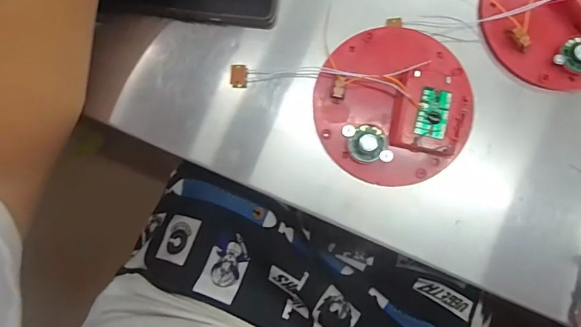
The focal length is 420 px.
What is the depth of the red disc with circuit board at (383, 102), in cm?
32.3
